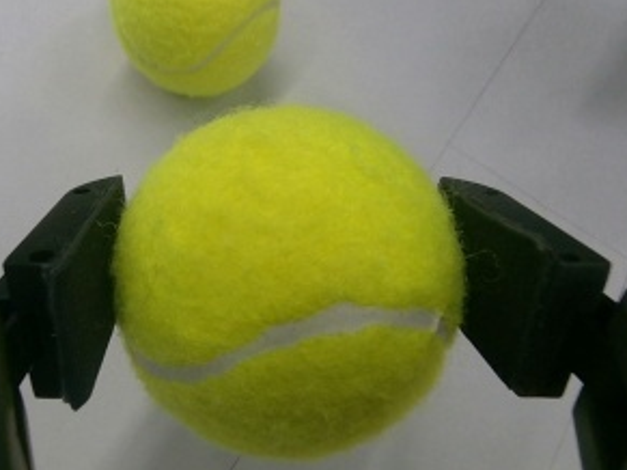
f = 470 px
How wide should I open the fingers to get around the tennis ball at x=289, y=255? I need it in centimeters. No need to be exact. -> I'd say 7 centimeters.
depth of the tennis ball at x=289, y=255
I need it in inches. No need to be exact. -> Estimated at 3 inches.
